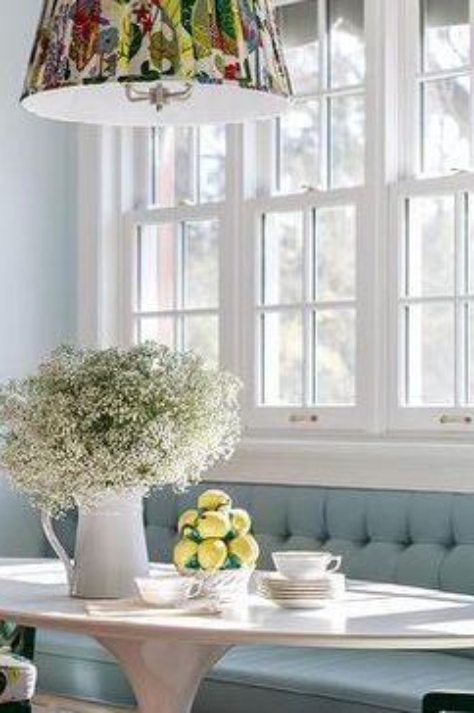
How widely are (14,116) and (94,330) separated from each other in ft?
2.36

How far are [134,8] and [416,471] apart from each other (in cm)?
201

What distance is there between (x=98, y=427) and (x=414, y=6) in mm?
2145

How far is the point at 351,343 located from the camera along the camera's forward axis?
5.12 m

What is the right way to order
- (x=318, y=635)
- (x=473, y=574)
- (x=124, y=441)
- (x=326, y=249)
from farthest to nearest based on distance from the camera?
(x=326, y=249), (x=473, y=574), (x=124, y=441), (x=318, y=635)

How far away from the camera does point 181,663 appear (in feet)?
10.9

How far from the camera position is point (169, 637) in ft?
9.31

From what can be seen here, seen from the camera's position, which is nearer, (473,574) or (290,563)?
(290,563)

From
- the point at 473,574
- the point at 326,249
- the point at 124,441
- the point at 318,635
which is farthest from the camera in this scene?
the point at 326,249

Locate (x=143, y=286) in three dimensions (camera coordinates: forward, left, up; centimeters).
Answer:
(577, 30, 22)

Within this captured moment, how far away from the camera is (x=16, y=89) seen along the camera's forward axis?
5.75 meters

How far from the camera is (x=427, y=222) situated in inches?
194

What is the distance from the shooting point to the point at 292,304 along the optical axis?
527 centimetres

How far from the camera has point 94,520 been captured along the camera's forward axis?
3.34 metres

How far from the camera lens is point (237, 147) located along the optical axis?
5.42 m

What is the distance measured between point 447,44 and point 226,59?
2003mm

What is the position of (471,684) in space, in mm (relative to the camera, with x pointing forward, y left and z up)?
(3848, -498, -698)

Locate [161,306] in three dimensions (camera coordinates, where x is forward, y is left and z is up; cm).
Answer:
(570, 24, 16)

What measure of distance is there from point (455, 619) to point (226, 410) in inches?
24.7

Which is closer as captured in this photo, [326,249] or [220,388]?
[220,388]

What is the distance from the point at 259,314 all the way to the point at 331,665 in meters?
1.52

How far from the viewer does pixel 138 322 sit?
5760mm

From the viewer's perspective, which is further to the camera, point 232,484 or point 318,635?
point 232,484
